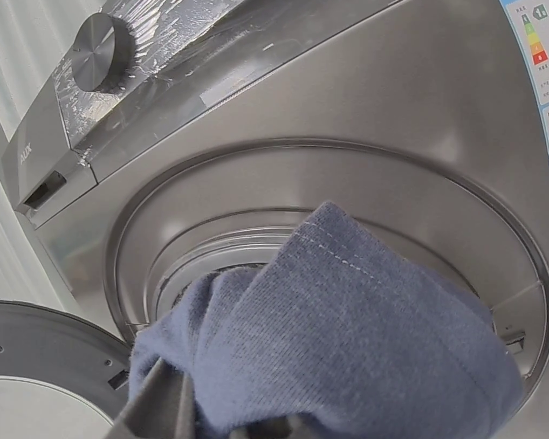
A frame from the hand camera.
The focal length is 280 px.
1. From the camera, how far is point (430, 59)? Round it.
0.12 metres.
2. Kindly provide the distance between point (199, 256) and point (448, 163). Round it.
0.19 metres.
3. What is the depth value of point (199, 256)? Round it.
0.23 metres.
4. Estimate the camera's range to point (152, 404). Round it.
0.06 metres.
